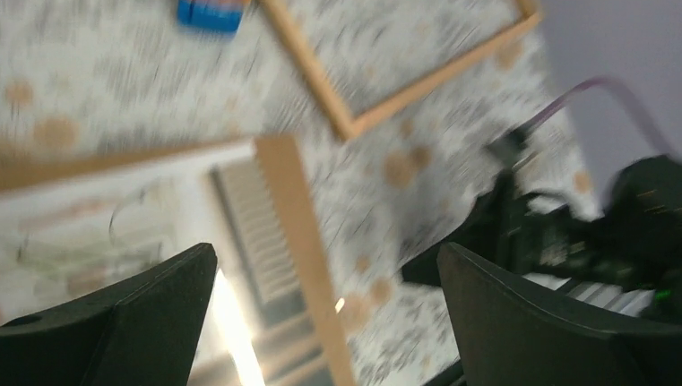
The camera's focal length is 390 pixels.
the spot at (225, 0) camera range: 34 cm.
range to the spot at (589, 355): 6 cm.
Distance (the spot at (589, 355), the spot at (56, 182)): 35 cm.
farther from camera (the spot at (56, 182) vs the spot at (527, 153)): The spot at (527, 153).
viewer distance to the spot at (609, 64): 63 cm.
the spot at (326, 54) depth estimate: 44 cm.
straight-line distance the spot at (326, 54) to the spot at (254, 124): 13 cm.
